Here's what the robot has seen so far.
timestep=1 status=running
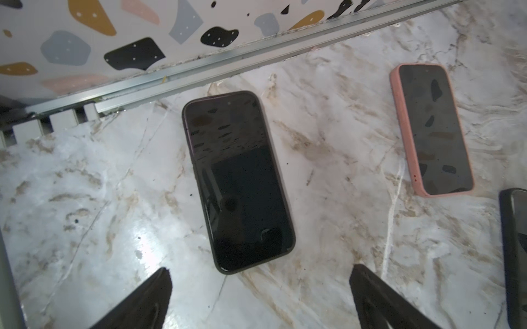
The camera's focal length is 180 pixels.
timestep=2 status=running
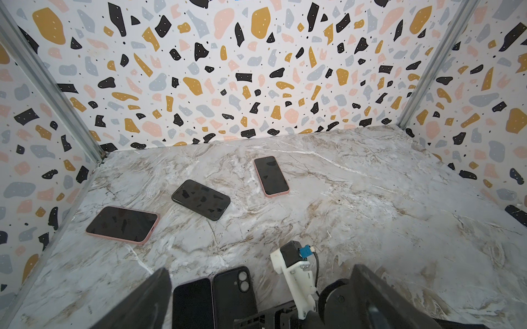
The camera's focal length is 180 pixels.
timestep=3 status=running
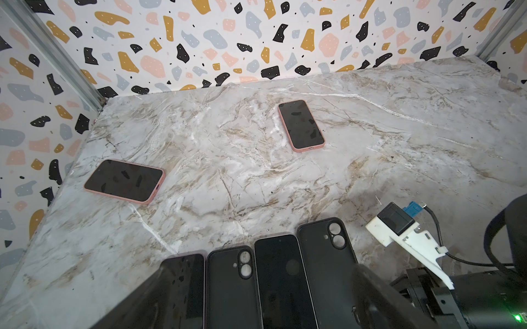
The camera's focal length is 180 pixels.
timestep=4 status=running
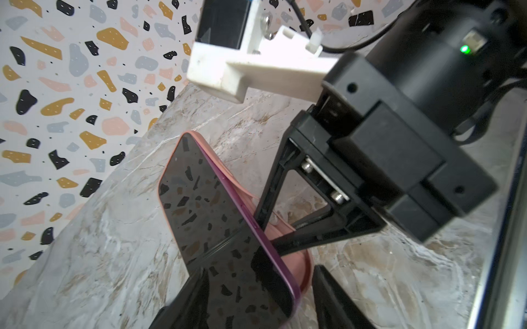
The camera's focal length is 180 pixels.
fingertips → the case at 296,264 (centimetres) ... 3.7
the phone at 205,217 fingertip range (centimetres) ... 6.3
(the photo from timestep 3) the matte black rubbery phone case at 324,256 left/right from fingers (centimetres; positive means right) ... +10.3
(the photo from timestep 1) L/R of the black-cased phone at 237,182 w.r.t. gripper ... left
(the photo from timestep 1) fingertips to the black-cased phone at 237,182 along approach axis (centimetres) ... 8.9
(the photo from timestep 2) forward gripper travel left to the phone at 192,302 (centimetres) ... 14.5
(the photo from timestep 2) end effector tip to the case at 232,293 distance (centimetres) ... 30.8
